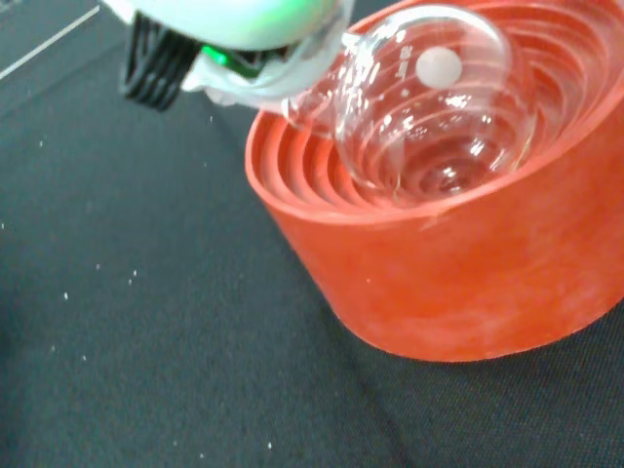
Looking at the round-bottom flask @ (430, 97) and the spot at pixel (110, 201), what sits nearer the lens is the round-bottom flask @ (430, 97).
The depth of the red stand @ (458, 274) is 12.0 cm.
The Euclidean distance from the red stand @ (458, 274) to the spot at pixel (312, 110) measures 6.1 cm.
The distance from the camera to the spot at pixel (542, 337) is 13.4 cm.
The spot at pixel (272, 294) is at a depth of 18.7 cm.
The real-world distance between the spot at pixel (542, 337) and the round-bottom flask @ (430, 97) is approximately 6.0 cm.
A straight line from the spot at pixel (591, 30) to the spot at pixel (373, 266) would be 7.5 cm long.
Seen from the camera, the spot at pixel (437, 148) lies at a depth of 14.3 cm.
